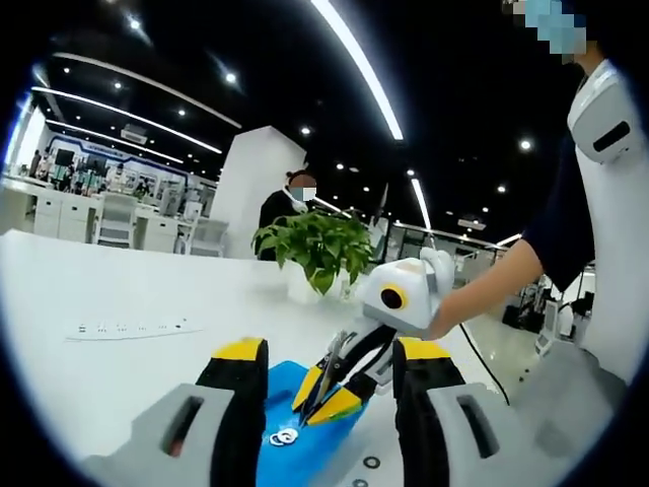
Measured from the camera, point <357, 119> sits behind point <340, 348> by 104.3 inches.
In this image, the depth of point <353, 271> is roughly 25.9 inches.
The depth offset of point <383, 163> relative to point <274, 389> is 149.0 inches.
Comparing point <255, 375> and point <170, 199>, the smaller distance from the camera belongs to point <255, 375>.
The straight-line distance between point <274, 389> and point <383, 163> is 171.4 inches.
The 3D distance between point <255, 375> and point <357, 119> comes to 134.8 inches.
